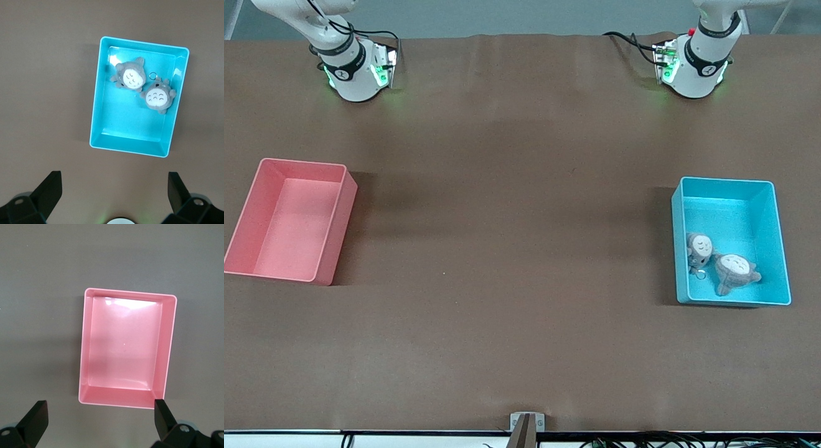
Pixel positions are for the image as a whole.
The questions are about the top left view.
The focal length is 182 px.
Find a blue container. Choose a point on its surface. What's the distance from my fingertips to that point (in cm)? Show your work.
Where the fingertips would meet: at (114, 182), depth ~ 16.4 cm
Blue container: at (129, 146), depth ~ 59.0 cm
Forward = object depth - fingertip depth = 59.0 - 16.4 = 42.6 cm
Right of the fingertips ~ 2.2 cm
Down from the fingertips ~ 4.3 cm
Total distance = sqrt(forward**2 + right**2 + down**2) = sqrt(42.6**2 + 2.2**2 + 4.3**2) = 42.9 cm
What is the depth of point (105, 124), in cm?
64.2
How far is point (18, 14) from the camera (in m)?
0.571
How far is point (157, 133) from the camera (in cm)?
64.3
